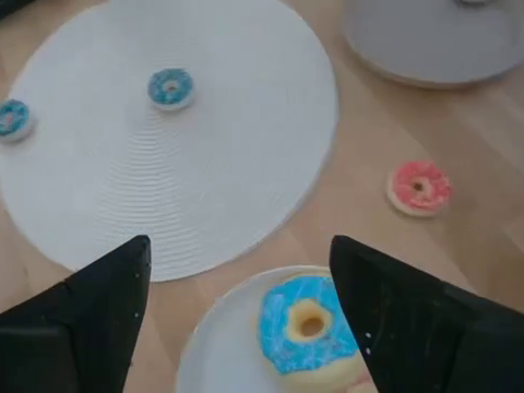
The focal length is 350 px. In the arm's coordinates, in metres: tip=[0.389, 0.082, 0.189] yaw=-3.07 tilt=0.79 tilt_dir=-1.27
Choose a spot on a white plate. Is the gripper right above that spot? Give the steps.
White plate: pixel (223, 361)
Going straight down, the gripper lands at: (278, 308)
Gap right in the picture ≈ -0.047 m
Gap up in the picture ≈ -0.037 m
Picture right, in the arm's axes = (cos(yaw), sin(yaw)) = (cos(-3.07), sin(-3.07)) = (-0.997, -0.072)
Picture up, in the arm's axes = (-sin(yaw), cos(yaw)) = (0.072, -0.997)
Move = gap right × picture right + gap up × picture up = -0.047 × (-0.997, -0.072) + (-0.037) × (0.072, -0.997) = (0.044, 0.040) m
Target = tip + move = (0.389, 0.082) + (0.044, 0.040) = (0.433, 0.122) m
Length of the move = √(0.044² + 0.040²) = 0.059 m
Lined up (within 0.02 m)? 0.059 ≥ 0.02, so no
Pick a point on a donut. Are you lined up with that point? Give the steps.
Donut: pixel (419, 190)
Going straight down, the gripper lands at: (278, 308)
Gap right in the picture ≈ 0.119 m
Gap up in the picture ≈ 0.092 m
Picture right, in the arm's axes = (cos(yaw), sin(yaw)) = (cos(-3.07), sin(-3.07)) = (-0.997, -0.072)
Picture up, in the arm's axes = (-sin(yaw), cos(yaw)) = (0.072, -0.997)
Move = gap right × picture right + gap up × picture up = 0.119 × (-0.997, -0.072) + 0.092 × (0.072, -0.997) = (-0.112, -0.100) m
Target = tip + move = (0.389, 0.082) + (-0.112, -0.100) = (0.277, -0.018) m
Length of the move = √((-0.112)² + (-0.100)²) = 0.150 m
Lined up (within 0.02 m)? 0.150 ≥ 0.02, so no
